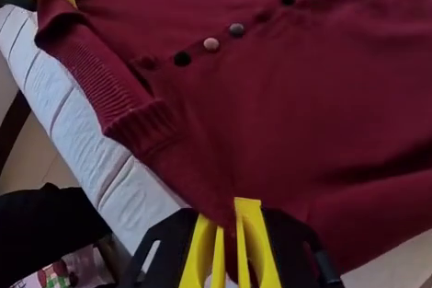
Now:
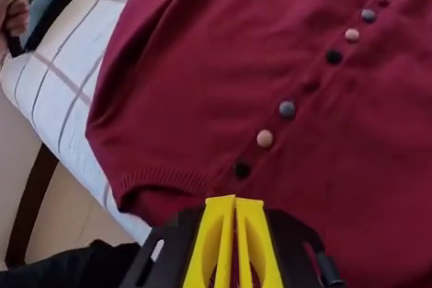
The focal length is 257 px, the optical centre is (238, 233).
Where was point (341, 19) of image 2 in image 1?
out of view
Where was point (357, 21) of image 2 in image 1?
out of view
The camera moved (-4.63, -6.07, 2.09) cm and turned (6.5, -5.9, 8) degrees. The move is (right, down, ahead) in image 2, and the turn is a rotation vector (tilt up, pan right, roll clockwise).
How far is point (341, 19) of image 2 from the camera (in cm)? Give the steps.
Match in image 1: out of view, so can't triangulate
Depth by eye: about 17.9 cm
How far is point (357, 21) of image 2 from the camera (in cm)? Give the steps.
Match in image 1: out of view, so can't triangulate
Depth by eye: about 17.3 cm
